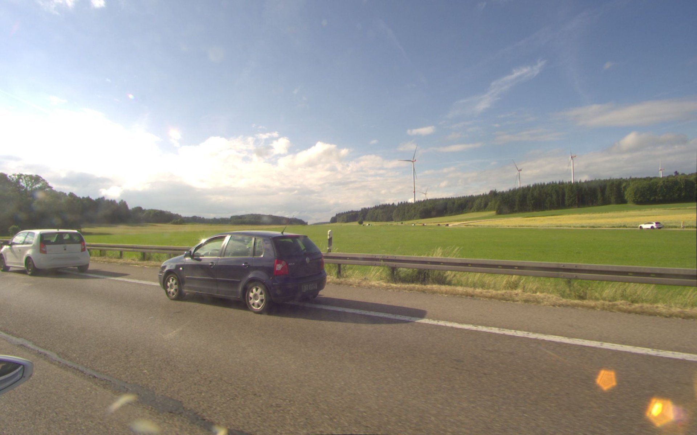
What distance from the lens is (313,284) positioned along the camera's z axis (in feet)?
21.4

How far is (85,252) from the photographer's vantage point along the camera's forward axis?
12.4m

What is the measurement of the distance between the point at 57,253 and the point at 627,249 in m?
50.1

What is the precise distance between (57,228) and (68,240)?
0.59m

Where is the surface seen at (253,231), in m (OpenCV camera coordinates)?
(-1.87, 0.13, 6.98)

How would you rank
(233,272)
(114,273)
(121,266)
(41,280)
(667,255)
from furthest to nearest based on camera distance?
1. (667,255)
2. (121,266)
3. (114,273)
4. (41,280)
5. (233,272)

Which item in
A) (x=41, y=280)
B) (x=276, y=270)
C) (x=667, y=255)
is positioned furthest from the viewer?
(x=667, y=255)

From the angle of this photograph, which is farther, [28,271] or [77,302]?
[28,271]

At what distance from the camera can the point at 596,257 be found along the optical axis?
3340cm

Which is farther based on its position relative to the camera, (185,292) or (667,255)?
(667,255)

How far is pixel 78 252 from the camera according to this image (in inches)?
480

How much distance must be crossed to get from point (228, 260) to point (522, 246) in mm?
49473

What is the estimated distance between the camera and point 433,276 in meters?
9.54

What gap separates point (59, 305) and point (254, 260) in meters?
4.14

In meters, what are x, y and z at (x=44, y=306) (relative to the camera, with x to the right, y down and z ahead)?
(-5.86, 1.53, 6.87)

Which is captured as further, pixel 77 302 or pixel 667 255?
pixel 667 255

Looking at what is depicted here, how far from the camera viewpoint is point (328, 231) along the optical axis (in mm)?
10432

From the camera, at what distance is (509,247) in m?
48.7

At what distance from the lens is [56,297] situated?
7.86 meters

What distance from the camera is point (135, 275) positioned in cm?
1136

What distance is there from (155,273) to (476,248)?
138 ft

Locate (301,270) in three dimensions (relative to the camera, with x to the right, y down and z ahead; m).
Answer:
(-0.84, 0.80, 6.35)

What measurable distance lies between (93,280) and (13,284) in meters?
1.77
